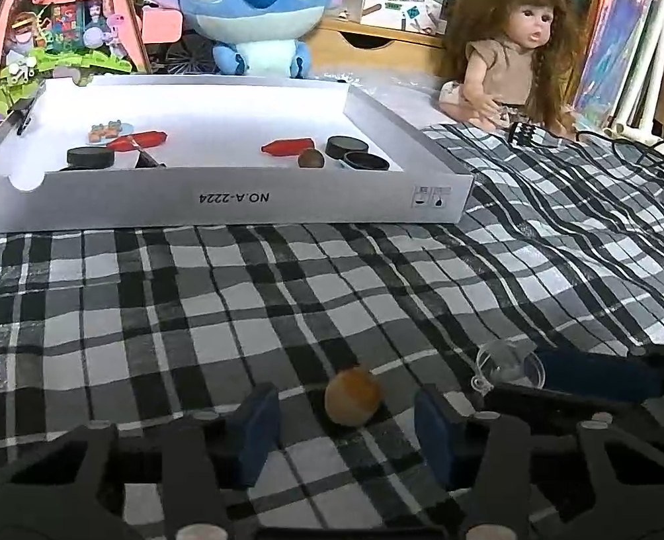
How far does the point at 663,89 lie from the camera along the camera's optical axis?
2.322 feet

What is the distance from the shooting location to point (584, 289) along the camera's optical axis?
0.273m

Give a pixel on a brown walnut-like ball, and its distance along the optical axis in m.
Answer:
(350, 398), 0.166 m

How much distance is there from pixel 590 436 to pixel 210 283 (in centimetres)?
17.5

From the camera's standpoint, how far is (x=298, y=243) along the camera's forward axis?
263mm

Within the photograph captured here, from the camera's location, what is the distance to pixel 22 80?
1.195 ft

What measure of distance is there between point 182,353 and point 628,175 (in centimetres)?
53.4

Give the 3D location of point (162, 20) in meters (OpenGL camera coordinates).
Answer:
(-0.165, 0.241, -0.413)

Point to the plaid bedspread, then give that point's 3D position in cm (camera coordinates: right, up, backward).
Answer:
(87, 308), at (-10.5, -1.6, -19.3)

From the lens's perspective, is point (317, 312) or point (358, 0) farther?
point (358, 0)

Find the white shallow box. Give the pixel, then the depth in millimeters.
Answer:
[219, 198], 254 millimeters

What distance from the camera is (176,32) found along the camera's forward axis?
0.426 metres

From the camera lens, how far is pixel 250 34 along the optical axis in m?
0.429

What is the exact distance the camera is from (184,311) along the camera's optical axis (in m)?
0.203

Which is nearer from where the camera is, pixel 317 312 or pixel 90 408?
pixel 90 408

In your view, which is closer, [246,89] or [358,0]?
[246,89]

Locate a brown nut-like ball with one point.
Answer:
[311, 159]

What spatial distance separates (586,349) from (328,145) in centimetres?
24.6

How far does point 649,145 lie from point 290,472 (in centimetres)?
84.8

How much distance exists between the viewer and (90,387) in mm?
162

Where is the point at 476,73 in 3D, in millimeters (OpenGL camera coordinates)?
(176, 243, -555)
